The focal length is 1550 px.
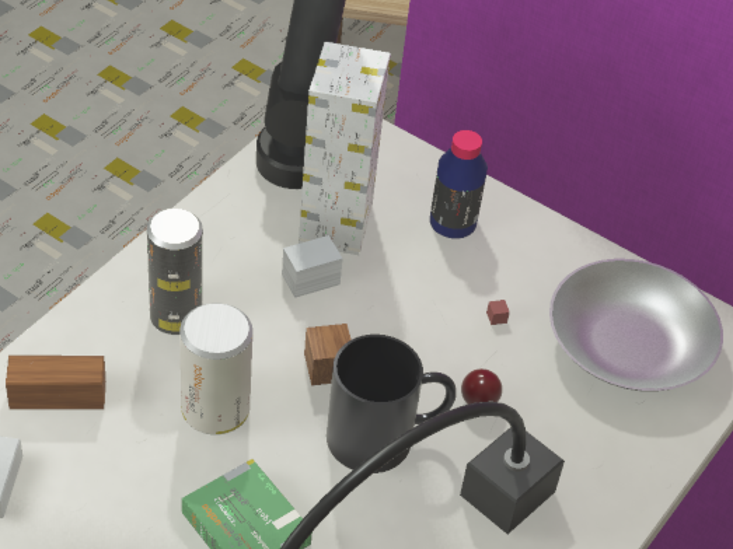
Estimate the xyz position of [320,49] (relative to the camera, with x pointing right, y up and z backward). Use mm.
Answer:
(-47, 227, -1562)

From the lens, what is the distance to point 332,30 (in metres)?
1.551

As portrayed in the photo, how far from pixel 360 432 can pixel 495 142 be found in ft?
2.261

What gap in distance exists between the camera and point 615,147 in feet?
6.145

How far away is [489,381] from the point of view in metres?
1.480

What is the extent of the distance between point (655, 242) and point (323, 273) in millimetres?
535

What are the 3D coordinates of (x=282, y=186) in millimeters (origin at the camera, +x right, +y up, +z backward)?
(-92, 96, -1682)

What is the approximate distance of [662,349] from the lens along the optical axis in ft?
5.154

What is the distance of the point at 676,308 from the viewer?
1.597 metres

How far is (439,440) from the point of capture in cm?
147.7

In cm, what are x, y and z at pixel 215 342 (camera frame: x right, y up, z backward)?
(-13.5, -6.1, -137.7)

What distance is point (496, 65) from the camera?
6.263ft

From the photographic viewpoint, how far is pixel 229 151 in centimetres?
296.8

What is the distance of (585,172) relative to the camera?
6.325 ft
